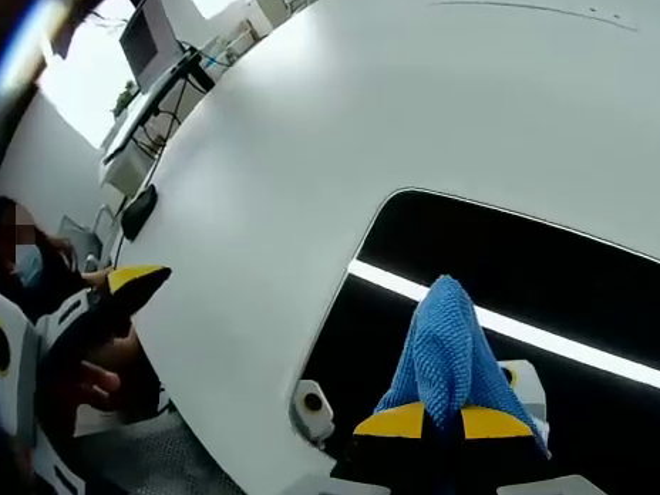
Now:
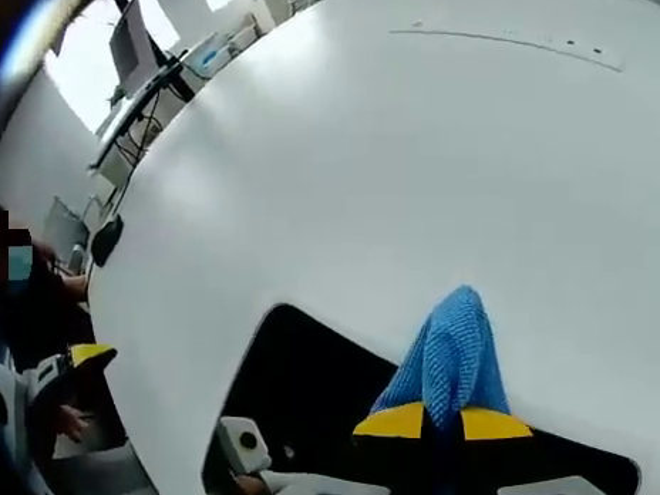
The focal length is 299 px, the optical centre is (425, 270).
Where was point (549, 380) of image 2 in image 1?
[652, 229]
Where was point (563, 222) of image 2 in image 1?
[627, 125]
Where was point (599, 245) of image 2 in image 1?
[655, 141]
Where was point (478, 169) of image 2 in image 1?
[553, 91]
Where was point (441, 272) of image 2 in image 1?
[550, 155]
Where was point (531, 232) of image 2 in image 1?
[607, 130]
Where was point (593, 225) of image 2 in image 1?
[647, 129]
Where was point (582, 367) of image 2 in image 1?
out of view
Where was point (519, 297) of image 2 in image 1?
[613, 171]
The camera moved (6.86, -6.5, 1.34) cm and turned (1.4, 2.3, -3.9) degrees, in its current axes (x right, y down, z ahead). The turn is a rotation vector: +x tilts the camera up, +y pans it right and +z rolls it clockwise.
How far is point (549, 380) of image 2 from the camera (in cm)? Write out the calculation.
Match in image 1: (652, 229)
Lens distortion: too large to triangulate
Depth by eye ≈ 12.9 cm
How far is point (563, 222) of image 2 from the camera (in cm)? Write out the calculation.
Match in image 1: (627, 125)
Lens distortion: too large to triangulate
Depth by eye ≈ 16.0 cm
